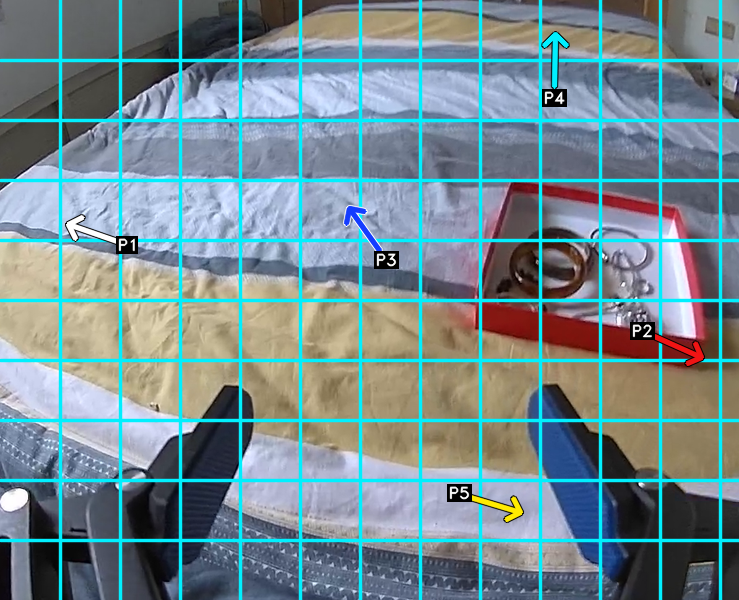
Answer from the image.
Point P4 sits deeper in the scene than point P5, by 0.970 meters.
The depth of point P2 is 0.309 meters.
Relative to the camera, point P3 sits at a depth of 0.519 meters.
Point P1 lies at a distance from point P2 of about 0.796 meters.
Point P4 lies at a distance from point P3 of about 1.234 meters.
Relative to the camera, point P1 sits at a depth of 0.547 meters.
